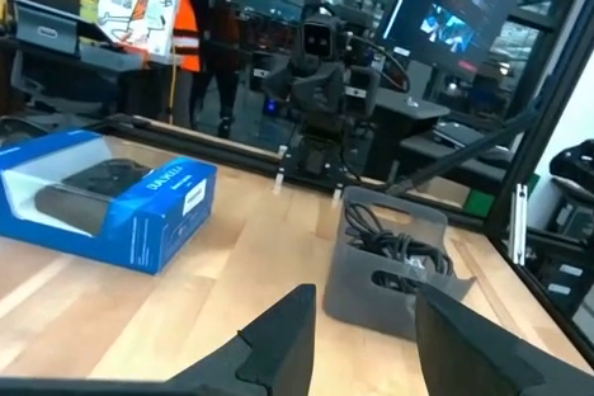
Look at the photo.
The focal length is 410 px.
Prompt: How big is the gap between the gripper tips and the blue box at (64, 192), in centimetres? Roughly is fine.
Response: 36

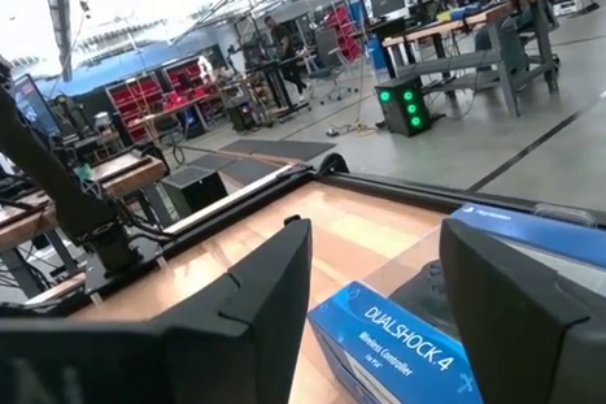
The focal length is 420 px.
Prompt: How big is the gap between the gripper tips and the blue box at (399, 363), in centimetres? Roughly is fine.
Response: 16

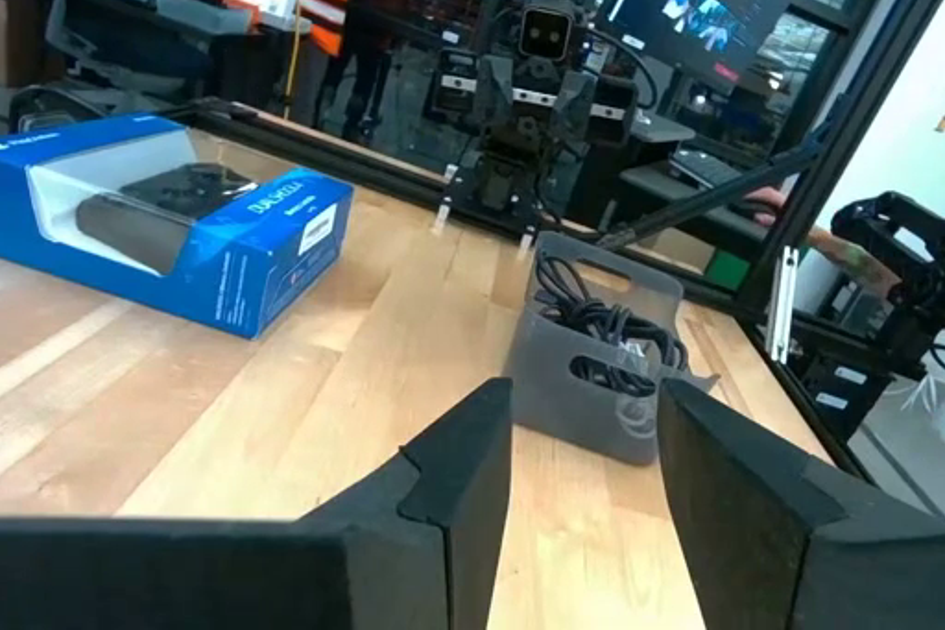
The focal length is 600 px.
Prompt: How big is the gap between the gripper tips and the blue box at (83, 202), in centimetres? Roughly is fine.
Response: 38

